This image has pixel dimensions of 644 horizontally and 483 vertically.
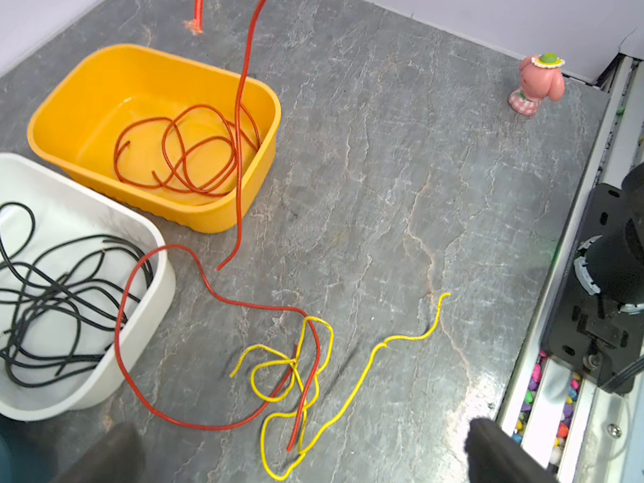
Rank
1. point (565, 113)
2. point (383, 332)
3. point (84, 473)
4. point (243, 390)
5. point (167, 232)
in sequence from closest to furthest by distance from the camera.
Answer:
point (84, 473), point (243, 390), point (383, 332), point (167, 232), point (565, 113)

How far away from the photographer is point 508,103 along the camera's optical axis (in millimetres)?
463

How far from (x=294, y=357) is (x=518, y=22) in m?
0.523

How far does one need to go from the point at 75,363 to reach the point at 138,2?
0.511m

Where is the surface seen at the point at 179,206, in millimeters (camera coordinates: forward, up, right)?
(308, 29, -126)

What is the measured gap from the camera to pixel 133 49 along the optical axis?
1.302 feet

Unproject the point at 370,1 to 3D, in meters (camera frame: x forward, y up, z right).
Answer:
(0.555, 0.343, 0.072)

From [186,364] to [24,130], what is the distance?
36.1cm

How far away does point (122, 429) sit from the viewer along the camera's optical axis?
3.31 inches

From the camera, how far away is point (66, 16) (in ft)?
1.764

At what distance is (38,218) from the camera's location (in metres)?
0.368

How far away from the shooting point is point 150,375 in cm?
31.1

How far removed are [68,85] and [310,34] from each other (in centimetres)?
31.7

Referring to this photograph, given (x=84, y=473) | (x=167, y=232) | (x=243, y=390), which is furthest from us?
(x=167, y=232)

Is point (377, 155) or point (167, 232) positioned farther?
point (377, 155)

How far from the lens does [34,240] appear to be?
14.11 inches

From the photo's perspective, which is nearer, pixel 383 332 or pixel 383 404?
pixel 383 404

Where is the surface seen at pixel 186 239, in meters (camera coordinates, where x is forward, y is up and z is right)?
(0.369, 0.002, -0.143)

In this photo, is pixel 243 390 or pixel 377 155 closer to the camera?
pixel 243 390

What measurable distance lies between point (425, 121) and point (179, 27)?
0.378 m

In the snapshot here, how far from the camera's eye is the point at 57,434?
0.943 ft

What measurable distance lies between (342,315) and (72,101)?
367 mm

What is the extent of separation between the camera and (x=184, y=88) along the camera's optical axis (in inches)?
16.39
